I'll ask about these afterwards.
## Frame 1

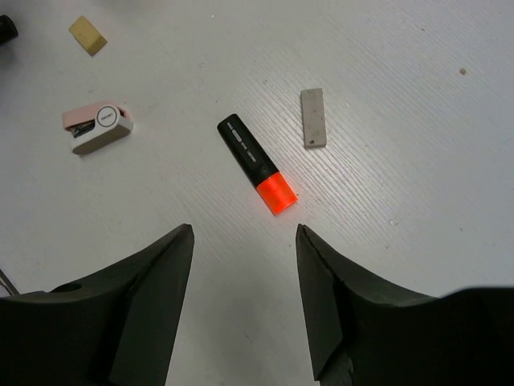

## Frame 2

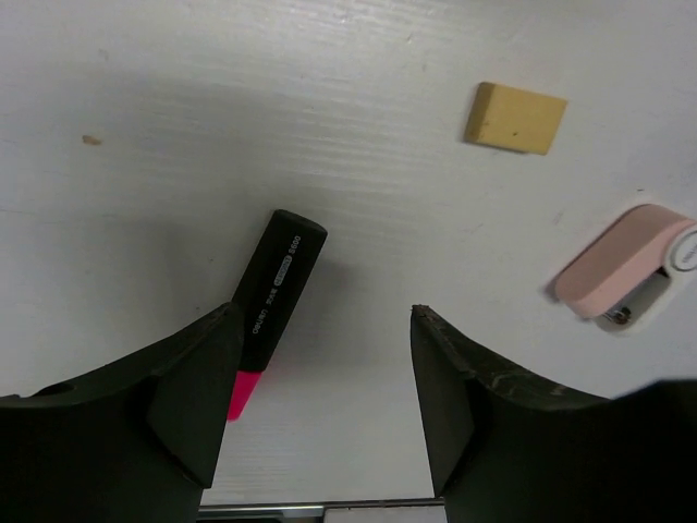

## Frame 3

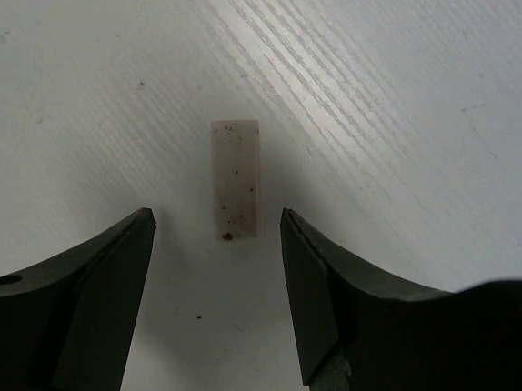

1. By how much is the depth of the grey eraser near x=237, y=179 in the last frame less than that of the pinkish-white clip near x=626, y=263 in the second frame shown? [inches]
1.3 inches
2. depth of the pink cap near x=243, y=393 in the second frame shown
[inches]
7.8 inches
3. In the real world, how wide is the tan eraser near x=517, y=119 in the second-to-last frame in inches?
0.9 inches
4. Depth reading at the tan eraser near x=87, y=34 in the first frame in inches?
12.8 inches
